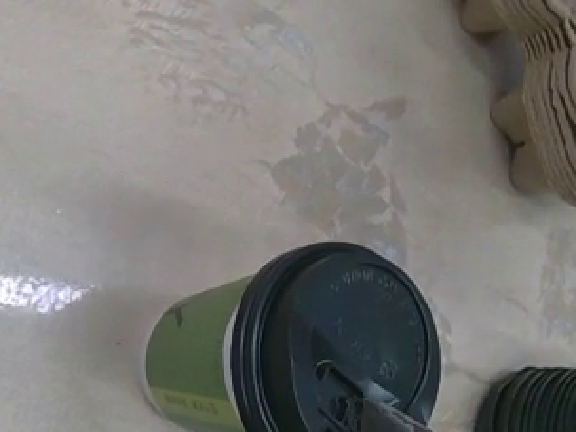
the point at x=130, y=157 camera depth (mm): 355
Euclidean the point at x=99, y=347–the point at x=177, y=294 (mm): 48
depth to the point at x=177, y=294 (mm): 358
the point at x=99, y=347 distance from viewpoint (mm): 329
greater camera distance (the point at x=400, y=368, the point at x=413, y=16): point at x=413, y=16
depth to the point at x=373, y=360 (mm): 273
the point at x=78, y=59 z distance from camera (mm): 348
